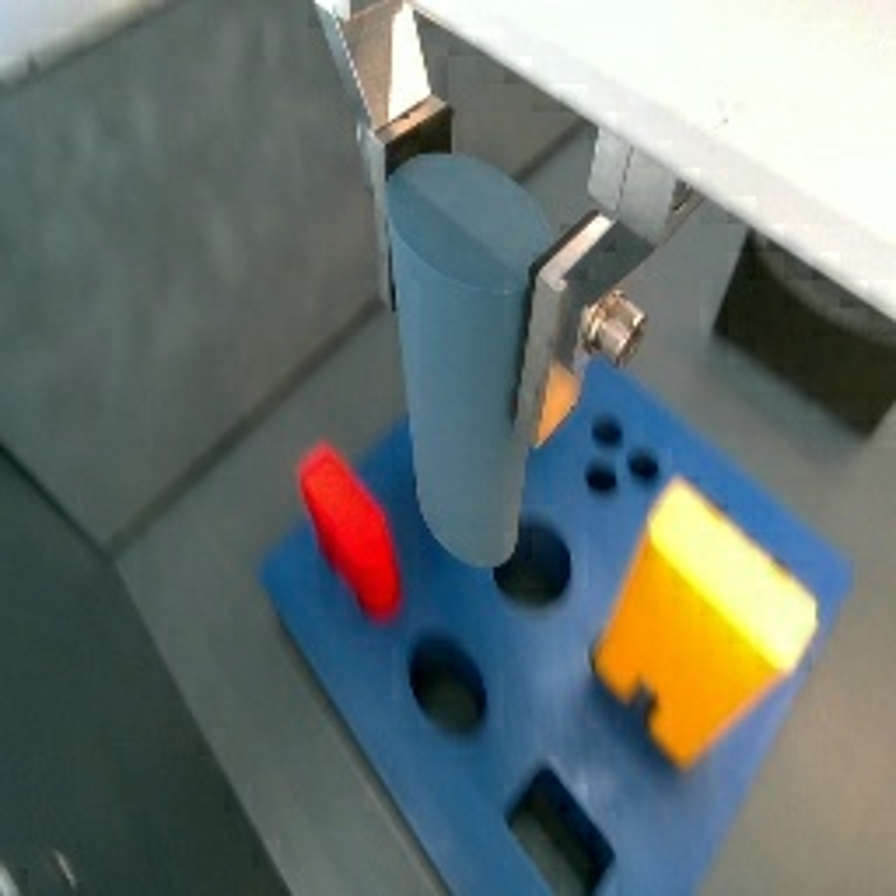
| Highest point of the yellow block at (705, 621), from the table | 14.9 cm |
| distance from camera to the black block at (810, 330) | 37.1 cm |
